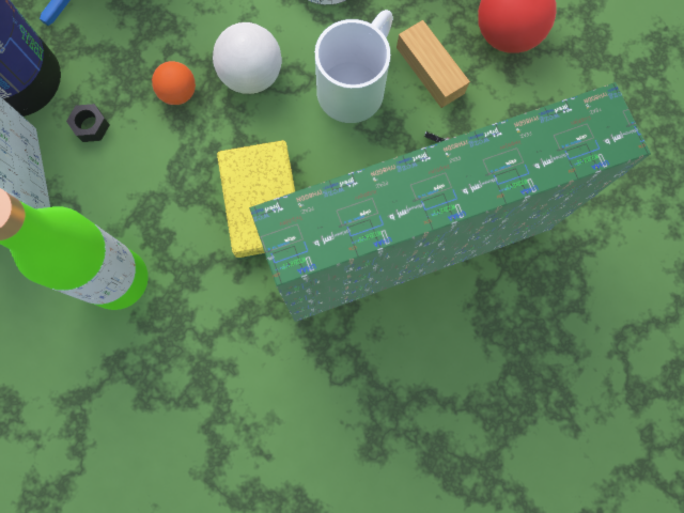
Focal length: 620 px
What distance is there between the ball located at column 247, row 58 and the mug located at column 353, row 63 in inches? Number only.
5
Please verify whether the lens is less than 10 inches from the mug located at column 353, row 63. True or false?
False.
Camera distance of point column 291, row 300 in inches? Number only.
18
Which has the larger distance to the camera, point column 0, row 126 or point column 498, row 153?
point column 0, row 126
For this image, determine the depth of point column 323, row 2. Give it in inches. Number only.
26
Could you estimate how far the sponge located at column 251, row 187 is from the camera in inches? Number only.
23
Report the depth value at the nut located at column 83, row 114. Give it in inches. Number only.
25
